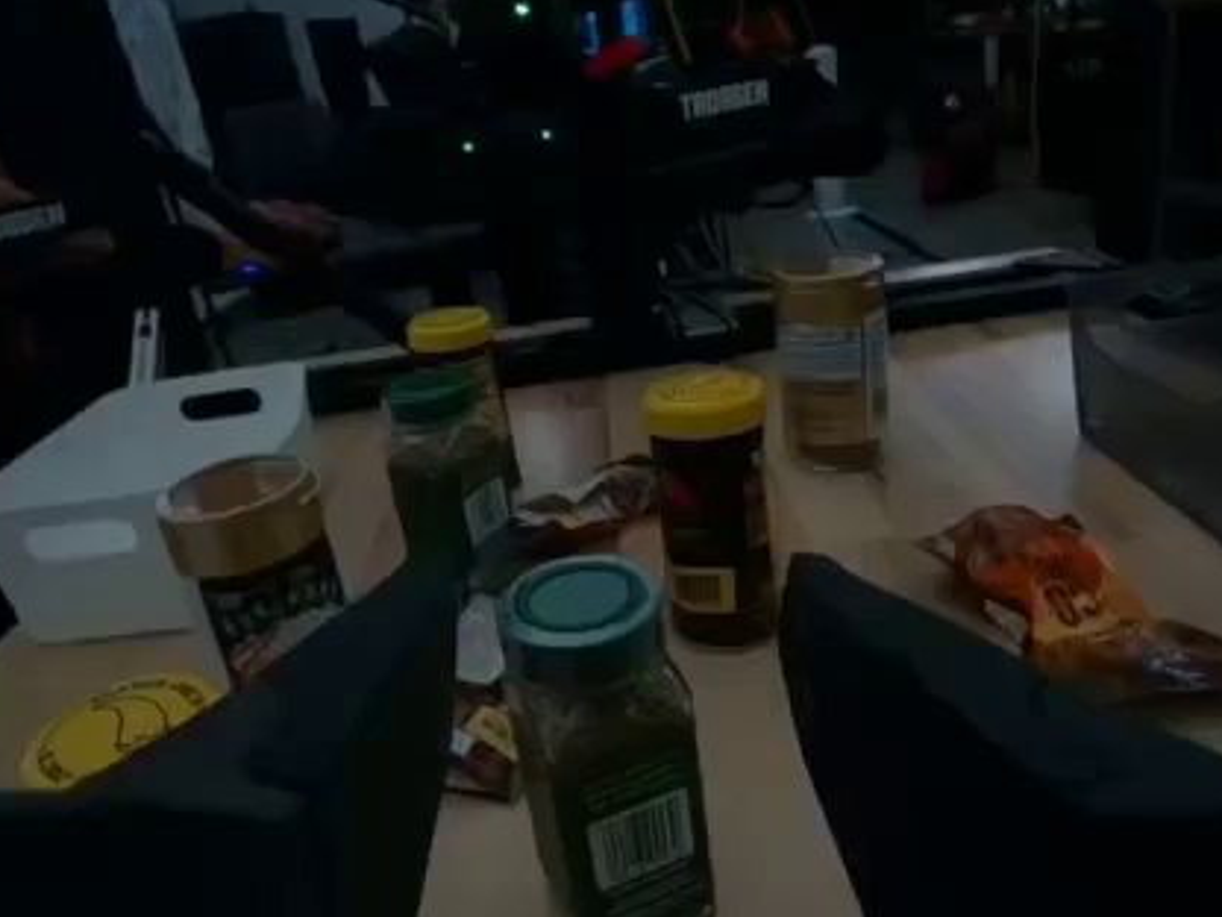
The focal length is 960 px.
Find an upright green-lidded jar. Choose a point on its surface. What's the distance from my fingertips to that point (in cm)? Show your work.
Where the fingertips would meet: at (631, 594), depth ~ 10.9 cm
Upright green-lidded jar: at (597, 750), depth ~ 23.5 cm
Forward = object depth - fingertip depth = 23.5 - 10.9 = 12.6 cm
Right of the fingertips ~ 0.4 cm
Down from the fingertips ~ 6.0 cm
Straight-line distance = sqrt(forward**2 + right**2 + down**2) = sqrt(12.6**2 + 0.4**2 + 6.0**2) = 14.0 cm
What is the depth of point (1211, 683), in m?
0.312
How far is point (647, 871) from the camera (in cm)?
25.2
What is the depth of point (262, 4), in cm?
363.7
